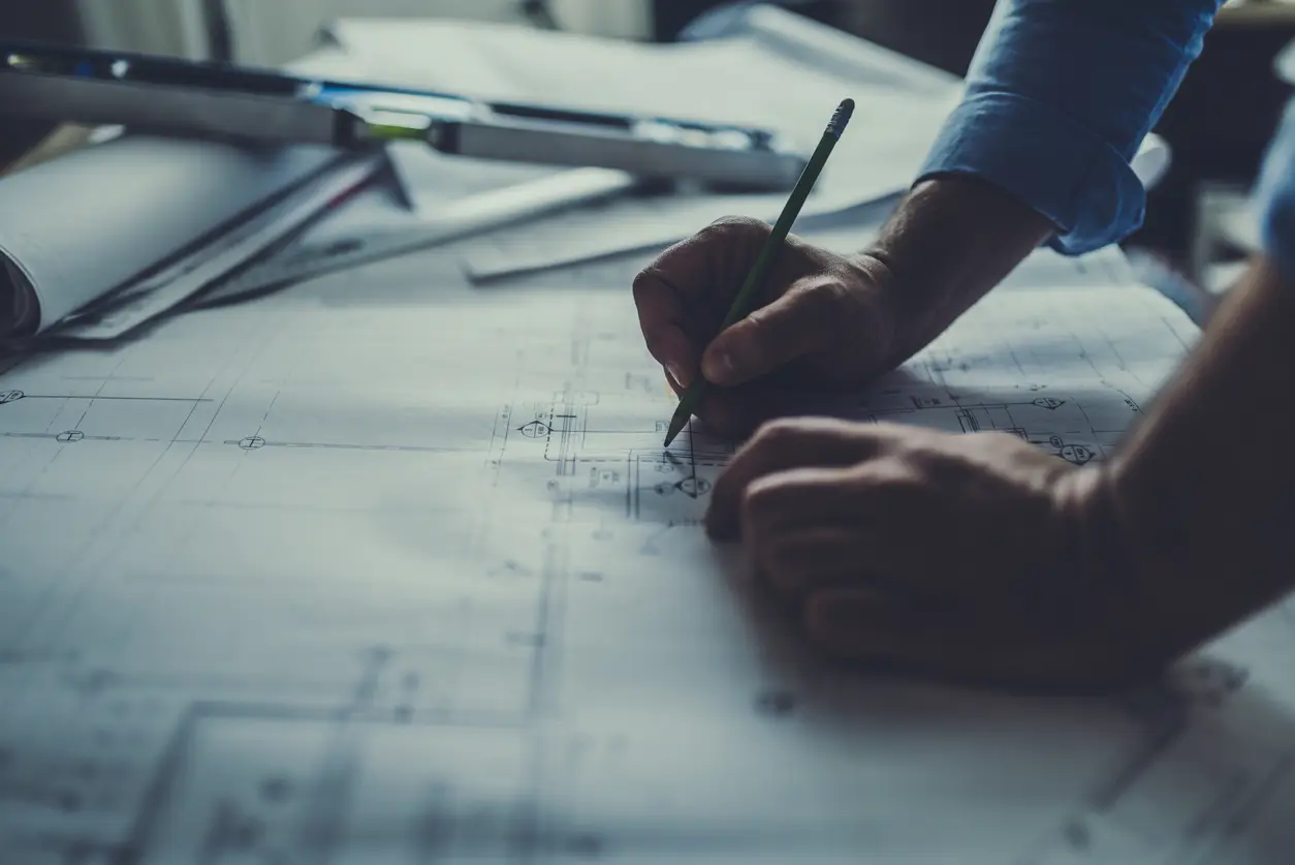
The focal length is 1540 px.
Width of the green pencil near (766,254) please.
0.6 centimeters.
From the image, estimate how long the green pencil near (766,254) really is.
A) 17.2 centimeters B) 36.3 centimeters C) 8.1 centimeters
A) 17.2 centimeters
